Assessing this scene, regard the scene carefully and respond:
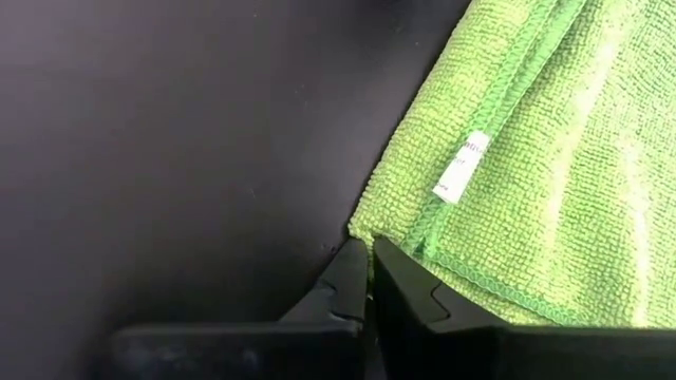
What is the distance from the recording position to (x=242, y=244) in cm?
9.1

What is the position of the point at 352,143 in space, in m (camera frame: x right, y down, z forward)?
(0.004, -0.014, 0.099)

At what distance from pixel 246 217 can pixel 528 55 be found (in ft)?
0.317

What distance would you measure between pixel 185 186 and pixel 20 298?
0.045m

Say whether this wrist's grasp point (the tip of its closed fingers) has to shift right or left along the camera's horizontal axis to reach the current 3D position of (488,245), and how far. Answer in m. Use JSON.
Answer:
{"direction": "right", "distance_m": 0.033}

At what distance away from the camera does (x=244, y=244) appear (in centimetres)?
9.1

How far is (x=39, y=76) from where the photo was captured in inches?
3.50

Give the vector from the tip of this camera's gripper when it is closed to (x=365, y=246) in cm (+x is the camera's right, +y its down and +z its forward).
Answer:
(-0.3, -0.3, -1.3)

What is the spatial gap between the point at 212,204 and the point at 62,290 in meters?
0.040

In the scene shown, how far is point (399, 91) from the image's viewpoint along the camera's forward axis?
0.105 metres

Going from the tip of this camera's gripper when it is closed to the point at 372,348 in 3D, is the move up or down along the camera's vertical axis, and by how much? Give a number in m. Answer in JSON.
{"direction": "down", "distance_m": 0.025}

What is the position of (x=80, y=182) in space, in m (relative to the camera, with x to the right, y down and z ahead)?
(-0.066, -0.002, 0.087)

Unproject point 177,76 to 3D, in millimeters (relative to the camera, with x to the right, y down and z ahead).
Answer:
(-44, -32, 94)

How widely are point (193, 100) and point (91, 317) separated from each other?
0.060 meters

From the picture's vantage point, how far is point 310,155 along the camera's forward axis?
9.7 cm

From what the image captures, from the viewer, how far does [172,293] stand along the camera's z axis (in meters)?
0.086

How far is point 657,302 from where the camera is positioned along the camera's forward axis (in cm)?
10.3

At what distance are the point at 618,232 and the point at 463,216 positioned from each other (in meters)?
0.048

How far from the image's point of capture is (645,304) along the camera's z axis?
0.101 m

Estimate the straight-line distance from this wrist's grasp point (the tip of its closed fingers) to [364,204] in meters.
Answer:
0.020

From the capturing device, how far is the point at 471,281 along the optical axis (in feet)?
0.318

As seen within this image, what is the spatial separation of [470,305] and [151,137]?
87 mm
